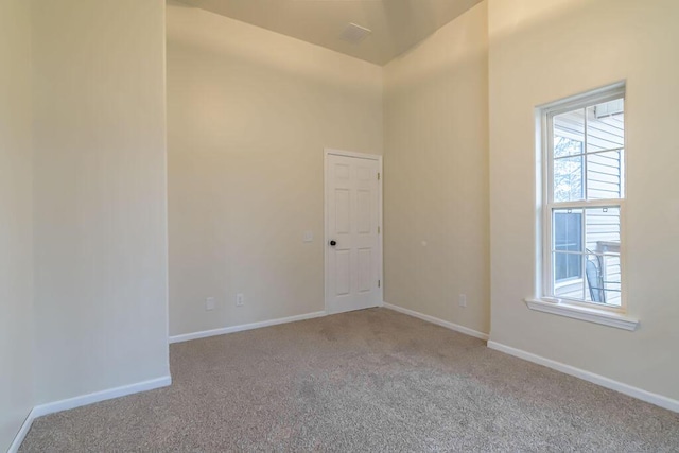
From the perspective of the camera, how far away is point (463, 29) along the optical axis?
3.41 meters

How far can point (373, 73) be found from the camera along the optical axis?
14.8 feet

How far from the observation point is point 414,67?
4.02 metres

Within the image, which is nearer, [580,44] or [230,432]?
[230,432]

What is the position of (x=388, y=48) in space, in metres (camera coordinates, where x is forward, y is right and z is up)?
(4.07, 0.62, 2.25)

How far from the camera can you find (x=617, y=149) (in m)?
2.29

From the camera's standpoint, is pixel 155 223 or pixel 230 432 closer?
pixel 230 432

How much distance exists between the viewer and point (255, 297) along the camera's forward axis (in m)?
3.60

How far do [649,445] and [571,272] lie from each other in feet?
4.00

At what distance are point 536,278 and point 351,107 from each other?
2979mm

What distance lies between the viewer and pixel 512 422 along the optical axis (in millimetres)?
1870

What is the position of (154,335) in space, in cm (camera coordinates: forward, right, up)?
(229, -132, -78)

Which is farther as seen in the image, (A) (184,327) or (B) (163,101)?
(A) (184,327)

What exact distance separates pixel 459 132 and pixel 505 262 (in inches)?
57.9

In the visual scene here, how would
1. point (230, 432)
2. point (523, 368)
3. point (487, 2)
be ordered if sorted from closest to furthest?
point (230, 432)
point (523, 368)
point (487, 2)

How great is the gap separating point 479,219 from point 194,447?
117 inches

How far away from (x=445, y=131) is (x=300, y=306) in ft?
8.67

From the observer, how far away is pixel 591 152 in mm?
2449

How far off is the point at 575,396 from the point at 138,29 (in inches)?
152

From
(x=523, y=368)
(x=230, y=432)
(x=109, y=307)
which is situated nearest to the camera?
(x=230, y=432)

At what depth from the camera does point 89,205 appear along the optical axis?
2109 millimetres

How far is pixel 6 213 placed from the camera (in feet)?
5.32

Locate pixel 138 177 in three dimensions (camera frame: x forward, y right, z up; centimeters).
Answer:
(224, -140, 34)
